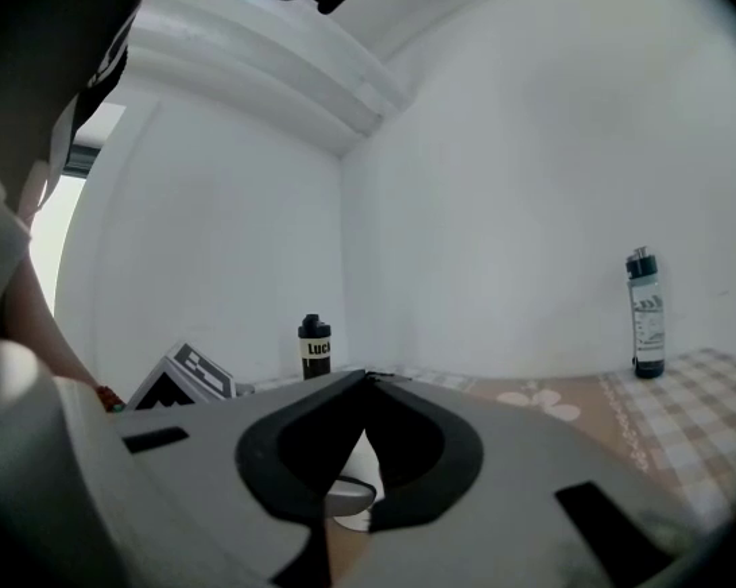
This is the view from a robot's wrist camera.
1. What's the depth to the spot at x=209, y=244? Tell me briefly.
Its depth is about 22.2 in.
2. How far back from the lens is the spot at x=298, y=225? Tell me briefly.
About 31.7 in from the camera.
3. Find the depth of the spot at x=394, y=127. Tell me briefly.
Estimated at 28.5 in.
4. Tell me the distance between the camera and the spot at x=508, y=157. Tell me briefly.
Estimated at 17.2 in.
